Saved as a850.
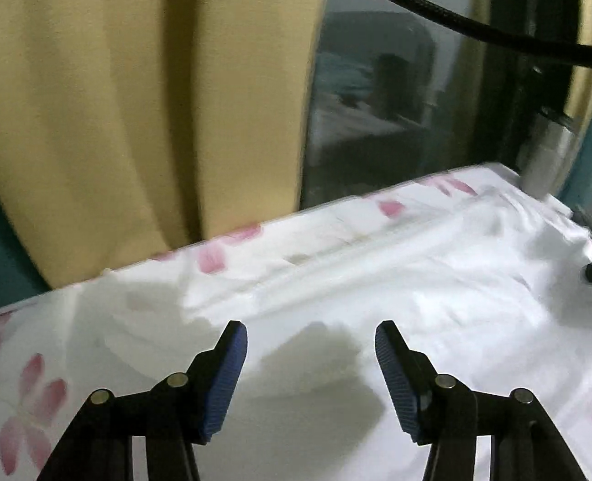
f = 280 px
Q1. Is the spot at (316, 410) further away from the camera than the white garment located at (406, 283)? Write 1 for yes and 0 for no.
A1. 0

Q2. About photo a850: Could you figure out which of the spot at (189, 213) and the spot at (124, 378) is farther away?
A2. The spot at (189, 213)

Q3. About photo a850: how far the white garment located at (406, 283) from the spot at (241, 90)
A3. Approximately 19.8 cm

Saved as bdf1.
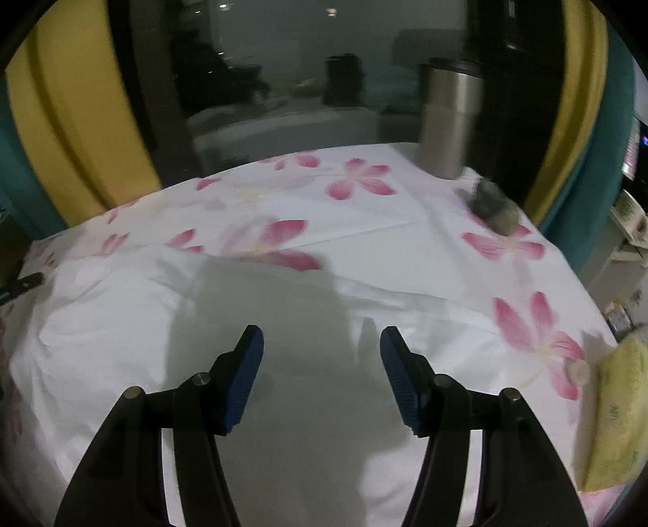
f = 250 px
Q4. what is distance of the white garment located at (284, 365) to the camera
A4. Approximately 14.2 cm

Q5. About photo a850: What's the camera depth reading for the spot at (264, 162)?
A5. Approximately 23.6 cm

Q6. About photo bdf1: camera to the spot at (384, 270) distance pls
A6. Approximately 18.5 cm

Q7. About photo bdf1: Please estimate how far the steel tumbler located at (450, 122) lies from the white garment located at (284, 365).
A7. Approximately 30.0 cm

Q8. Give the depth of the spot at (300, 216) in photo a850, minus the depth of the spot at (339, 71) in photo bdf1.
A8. -17.4 cm

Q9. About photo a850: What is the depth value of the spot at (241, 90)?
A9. Approximately 17.8 cm

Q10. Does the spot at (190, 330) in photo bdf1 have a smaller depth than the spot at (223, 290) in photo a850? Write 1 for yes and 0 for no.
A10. 1

